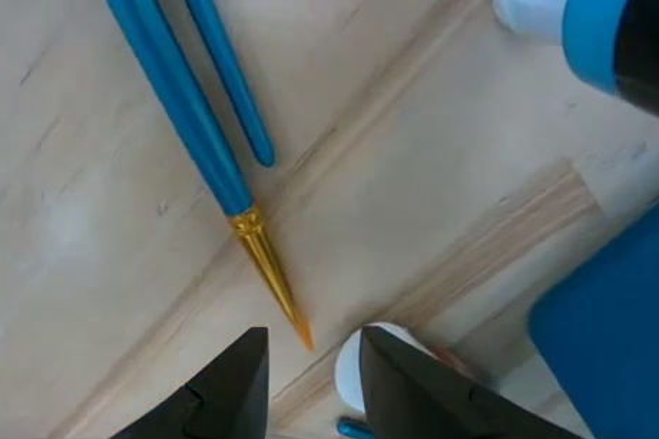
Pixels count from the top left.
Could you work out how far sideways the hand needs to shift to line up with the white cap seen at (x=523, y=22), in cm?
right by 3.6
